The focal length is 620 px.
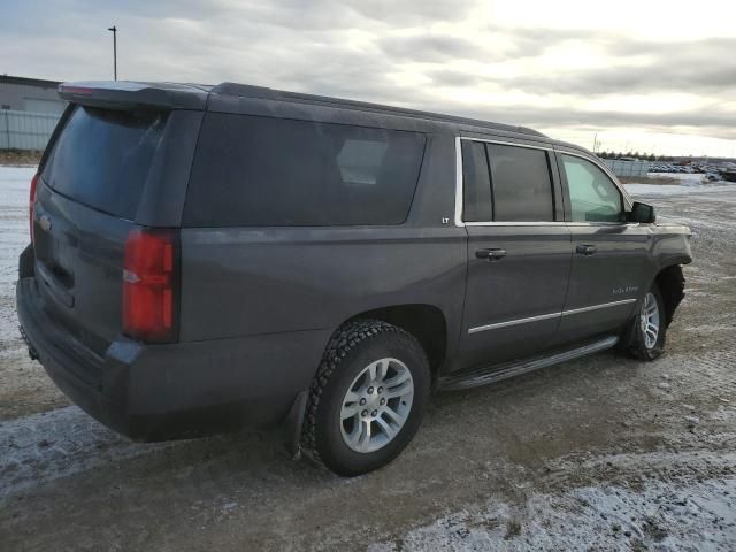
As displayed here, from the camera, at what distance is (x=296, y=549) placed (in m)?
2.69

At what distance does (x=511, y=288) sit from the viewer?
383cm

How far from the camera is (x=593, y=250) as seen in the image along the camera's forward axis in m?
4.44

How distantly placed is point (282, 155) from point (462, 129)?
4.30 ft

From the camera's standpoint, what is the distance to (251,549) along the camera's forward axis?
267cm

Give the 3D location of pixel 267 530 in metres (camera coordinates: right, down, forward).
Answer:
(-0.45, 1.14, 2.80)

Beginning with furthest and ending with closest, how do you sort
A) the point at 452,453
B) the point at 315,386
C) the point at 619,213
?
1. the point at 619,213
2. the point at 452,453
3. the point at 315,386

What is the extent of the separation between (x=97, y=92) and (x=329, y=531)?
226 centimetres

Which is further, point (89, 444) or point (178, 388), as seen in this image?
point (89, 444)

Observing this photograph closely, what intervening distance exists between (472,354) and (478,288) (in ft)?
1.45

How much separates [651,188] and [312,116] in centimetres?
3460

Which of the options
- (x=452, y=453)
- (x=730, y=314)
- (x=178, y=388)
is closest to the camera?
(x=178, y=388)

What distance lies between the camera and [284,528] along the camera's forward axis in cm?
282

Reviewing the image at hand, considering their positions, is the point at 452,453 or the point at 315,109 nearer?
the point at 315,109

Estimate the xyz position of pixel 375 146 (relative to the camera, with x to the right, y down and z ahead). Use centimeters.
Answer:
(4, -67, 322)

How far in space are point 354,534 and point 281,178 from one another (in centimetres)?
163

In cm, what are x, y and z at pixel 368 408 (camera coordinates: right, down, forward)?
(0, 70, 328)

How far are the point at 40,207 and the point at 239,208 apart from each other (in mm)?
1359

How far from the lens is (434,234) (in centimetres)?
336

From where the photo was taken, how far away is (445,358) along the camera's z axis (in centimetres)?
364

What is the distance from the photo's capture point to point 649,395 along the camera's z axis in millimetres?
4676

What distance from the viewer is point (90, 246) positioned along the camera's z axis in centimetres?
267

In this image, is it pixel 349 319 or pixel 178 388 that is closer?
pixel 178 388
